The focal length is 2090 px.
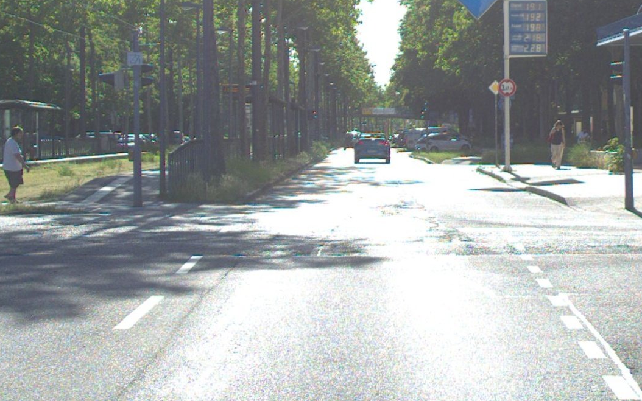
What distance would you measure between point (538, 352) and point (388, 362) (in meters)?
1.13

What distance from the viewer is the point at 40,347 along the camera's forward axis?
1436 cm

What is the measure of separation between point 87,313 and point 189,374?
4188 millimetres

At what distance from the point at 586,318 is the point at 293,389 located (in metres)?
4.78

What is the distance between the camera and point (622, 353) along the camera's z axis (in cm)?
1398

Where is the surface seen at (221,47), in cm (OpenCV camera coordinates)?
(-213, -325, 4472)

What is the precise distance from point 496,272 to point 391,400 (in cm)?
990

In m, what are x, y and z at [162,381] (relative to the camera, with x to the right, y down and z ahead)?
(-0.94, 1.07, 12.49)

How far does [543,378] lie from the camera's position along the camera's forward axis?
1254cm

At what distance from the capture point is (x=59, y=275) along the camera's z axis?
21086 millimetres

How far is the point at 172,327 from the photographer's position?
15.7 meters

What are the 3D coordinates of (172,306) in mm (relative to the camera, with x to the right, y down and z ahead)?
(-1240, 879, 17480)

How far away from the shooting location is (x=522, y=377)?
503 inches

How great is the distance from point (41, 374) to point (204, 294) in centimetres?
618

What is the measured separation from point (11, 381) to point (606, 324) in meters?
5.21

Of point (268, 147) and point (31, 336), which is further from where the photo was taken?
point (268, 147)

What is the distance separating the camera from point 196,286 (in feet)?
64.5

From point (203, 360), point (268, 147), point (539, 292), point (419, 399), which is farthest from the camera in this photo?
point (268, 147)

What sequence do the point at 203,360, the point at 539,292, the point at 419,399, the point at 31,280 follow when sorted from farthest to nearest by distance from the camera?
the point at 31,280
the point at 539,292
the point at 203,360
the point at 419,399

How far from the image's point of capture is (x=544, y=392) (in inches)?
472

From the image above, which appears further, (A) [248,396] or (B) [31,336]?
(B) [31,336]

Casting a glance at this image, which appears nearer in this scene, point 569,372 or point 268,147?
point 569,372

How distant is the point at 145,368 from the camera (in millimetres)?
13168
